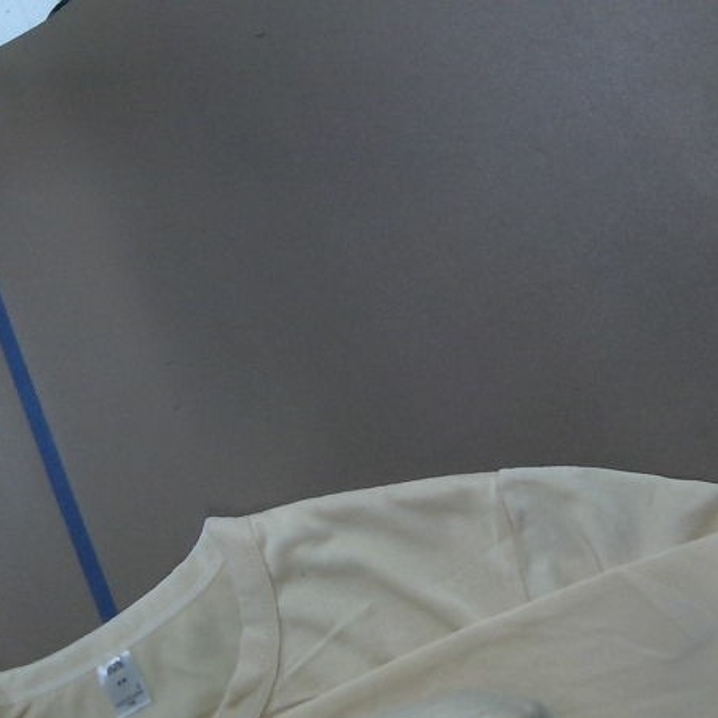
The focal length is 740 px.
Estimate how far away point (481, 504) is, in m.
0.291
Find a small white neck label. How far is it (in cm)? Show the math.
Pixel: (122, 678)
Edges: (110, 659), (136, 711)
Size in pixels = √((136 - 110)² + (711 - 659)²) = 58 px
Real size ≈ 2.6 cm
Depth = focal length × real size / size in pixels = 740 × 2.6 / 58 = 33.2 cm
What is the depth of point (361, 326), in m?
0.315
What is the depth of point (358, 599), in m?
0.306
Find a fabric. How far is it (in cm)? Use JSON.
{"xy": [610, 597], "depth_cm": 27.1}
